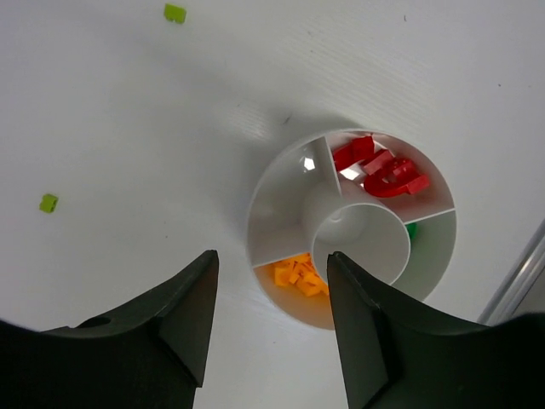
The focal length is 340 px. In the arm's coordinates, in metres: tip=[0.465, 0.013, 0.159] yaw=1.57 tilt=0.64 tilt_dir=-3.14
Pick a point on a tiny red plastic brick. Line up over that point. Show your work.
Tiny red plastic brick: pixel (383, 157)
Going straight down, the gripper lands at: (274, 195)
Gap right in the picture ≈ 0.087 m
Gap up in the picture ≈ 0.035 m
Picture right, in the arm's axes = (cos(yaw), sin(yaw)) = (cos(1.57), sin(1.57)) = (0.001, 1.000)
Picture up, in the arm's axes = (-sin(yaw), cos(yaw)) = (-1.000, 0.001)
Move = gap right × picture right + gap up × picture up = 0.087 × (0.001, 1.000) + 0.035 × (-1.000, 0.001) = (-0.035, 0.087) m
Goal = tip + move = (0.465, 0.013) + (-0.035, 0.087) = (0.430, 0.100) m
Length of the move = √((-0.035)² + 0.087²) = 0.094 m
Already lined up (within 0.02 m)? 0.094 ≥ 0.02, so no
